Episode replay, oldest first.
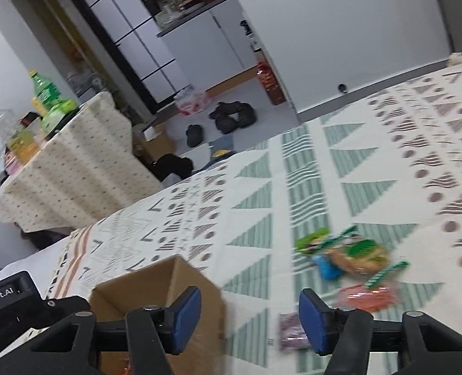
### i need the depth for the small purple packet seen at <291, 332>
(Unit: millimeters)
262 millimeters

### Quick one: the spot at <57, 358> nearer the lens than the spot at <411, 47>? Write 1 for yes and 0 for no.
1

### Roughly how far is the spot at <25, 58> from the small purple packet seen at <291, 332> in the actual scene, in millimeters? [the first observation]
1900 millimeters

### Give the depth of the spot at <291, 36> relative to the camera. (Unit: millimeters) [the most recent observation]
1314 millimeters

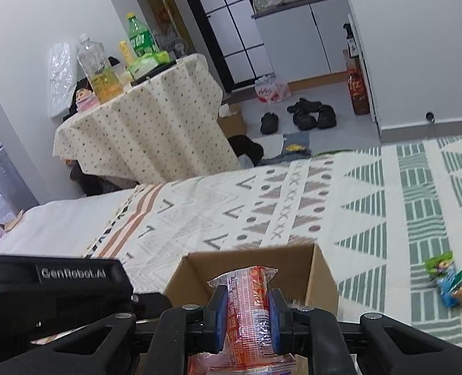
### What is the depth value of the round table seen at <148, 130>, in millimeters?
865 millimeters

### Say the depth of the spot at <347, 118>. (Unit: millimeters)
1776 millimeters

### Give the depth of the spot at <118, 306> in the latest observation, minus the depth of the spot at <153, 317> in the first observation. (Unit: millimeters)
45 millimeters

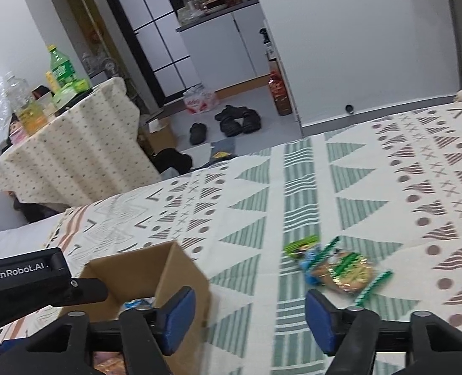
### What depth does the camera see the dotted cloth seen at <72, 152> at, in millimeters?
870 millimeters

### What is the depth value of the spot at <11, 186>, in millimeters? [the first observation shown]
795 millimeters

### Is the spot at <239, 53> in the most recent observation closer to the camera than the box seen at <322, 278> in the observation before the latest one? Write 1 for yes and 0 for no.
0

